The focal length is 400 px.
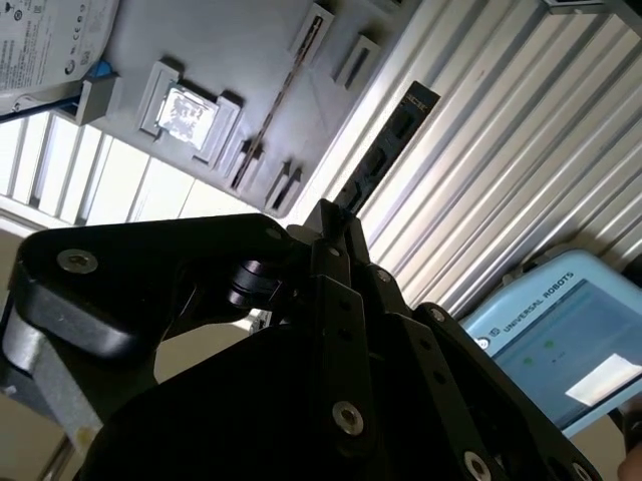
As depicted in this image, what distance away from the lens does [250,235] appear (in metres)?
0.10

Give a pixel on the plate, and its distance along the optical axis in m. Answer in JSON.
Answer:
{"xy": [202, 41], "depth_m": 0.275}

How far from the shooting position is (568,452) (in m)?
0.08

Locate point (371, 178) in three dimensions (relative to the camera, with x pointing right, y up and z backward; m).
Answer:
(0.019, 0.022, -0.144)

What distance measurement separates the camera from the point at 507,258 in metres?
0.37

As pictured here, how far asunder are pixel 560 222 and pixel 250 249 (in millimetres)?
349

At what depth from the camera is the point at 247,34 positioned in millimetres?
273

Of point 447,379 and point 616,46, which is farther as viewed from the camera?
point 616,46

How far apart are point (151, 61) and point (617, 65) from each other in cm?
34.1

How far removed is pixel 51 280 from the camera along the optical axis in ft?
0.22

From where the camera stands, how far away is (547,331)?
376 mm

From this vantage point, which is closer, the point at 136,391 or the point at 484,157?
the point at 136,391

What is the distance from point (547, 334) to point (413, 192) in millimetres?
194

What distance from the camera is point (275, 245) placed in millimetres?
107

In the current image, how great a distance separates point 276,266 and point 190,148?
9.18 inches

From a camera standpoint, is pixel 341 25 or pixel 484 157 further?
pixel 484 157

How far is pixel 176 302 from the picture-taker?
0.257 feet

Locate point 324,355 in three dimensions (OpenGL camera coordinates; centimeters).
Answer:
(0.1, -2.1, -7.2)

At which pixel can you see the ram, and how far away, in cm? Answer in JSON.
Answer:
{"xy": [386, 150], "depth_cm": 13.8}
